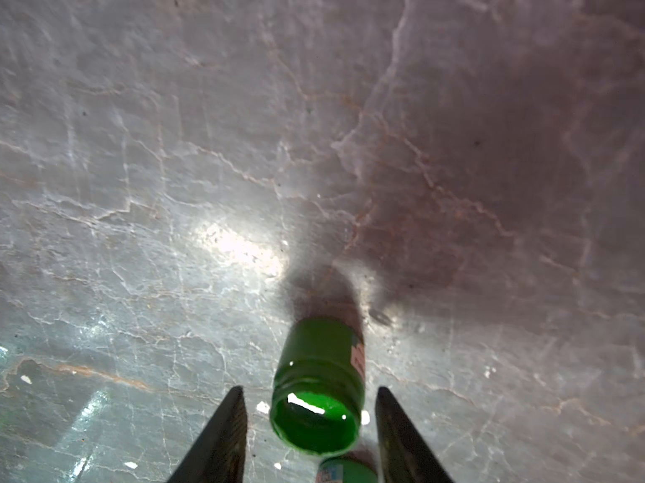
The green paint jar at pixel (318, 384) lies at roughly 9.0 centimetres from the camera.
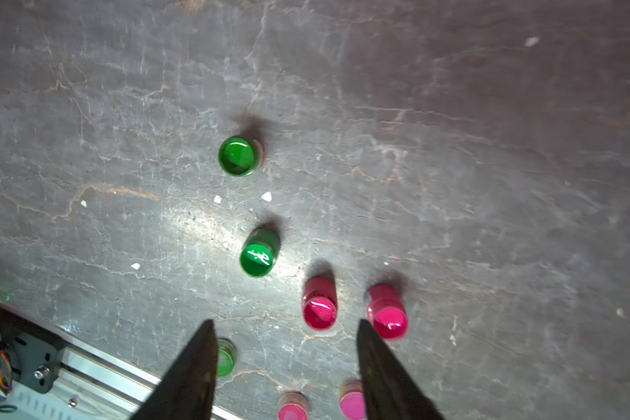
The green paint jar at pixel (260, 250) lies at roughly 22.1 centimetres from the camera.
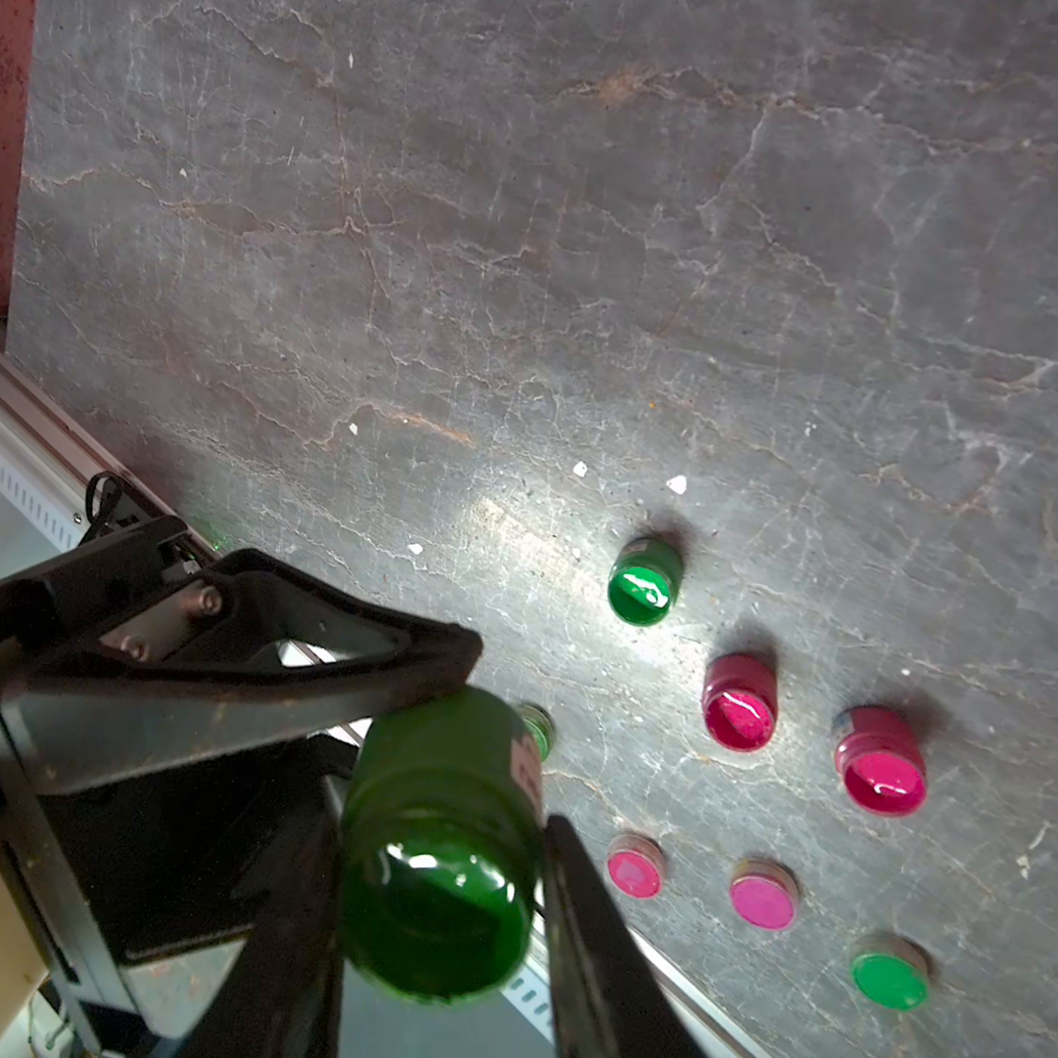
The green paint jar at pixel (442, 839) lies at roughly 8.2 centimetres from the camera.
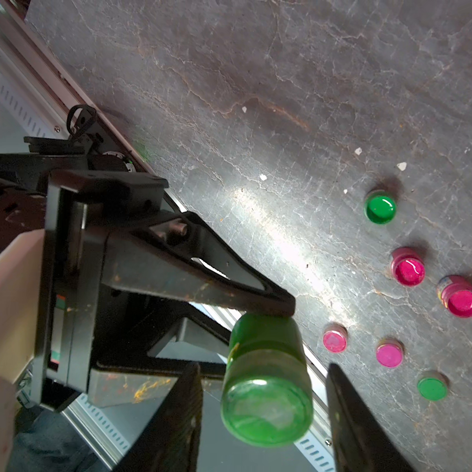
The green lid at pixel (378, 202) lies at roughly 27.6 centimetres from the camera.
